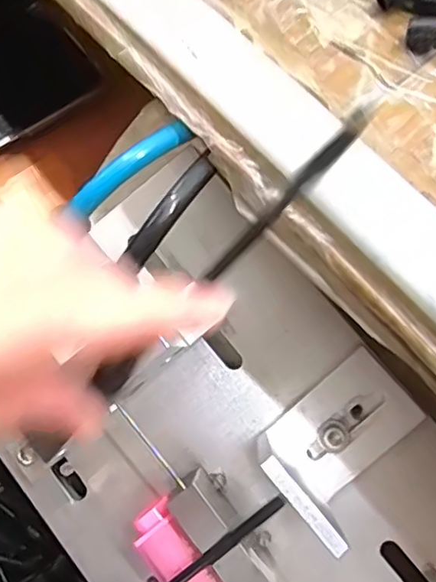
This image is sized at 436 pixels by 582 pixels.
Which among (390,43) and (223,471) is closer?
(390,43)

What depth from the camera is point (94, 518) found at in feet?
0.834

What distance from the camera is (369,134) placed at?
195 mm

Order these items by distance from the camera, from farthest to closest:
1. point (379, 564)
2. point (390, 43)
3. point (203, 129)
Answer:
point (379, 564) → point (390, 43) → point (203, 129)

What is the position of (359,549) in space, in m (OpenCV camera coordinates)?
(0.058, 0.106, 0.244)

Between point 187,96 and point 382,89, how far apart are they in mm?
71

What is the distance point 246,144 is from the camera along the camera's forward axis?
0.189 m

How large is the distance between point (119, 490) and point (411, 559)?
0.124 m

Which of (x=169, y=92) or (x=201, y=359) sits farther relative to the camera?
(x=201, y=359)

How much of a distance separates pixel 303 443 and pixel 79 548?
10.8cm

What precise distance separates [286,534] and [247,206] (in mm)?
143

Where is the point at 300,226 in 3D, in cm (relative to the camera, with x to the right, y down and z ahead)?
(2.6, -2.0, 18.3)

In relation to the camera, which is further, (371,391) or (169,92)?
(371,391)

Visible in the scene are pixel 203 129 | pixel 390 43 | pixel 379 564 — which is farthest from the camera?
pixel 379 564

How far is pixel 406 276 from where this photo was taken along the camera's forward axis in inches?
6.76

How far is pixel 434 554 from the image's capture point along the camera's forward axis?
243 mm

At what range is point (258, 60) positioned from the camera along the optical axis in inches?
7.45

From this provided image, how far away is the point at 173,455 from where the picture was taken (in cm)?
25.2

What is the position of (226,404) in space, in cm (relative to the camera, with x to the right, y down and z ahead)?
(0.3, 4.9, 25.3)

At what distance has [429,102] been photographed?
0.672ft

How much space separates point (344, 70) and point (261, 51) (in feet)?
0.112

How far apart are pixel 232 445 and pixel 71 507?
76 millimetres

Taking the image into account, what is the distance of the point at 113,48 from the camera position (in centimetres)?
20.0
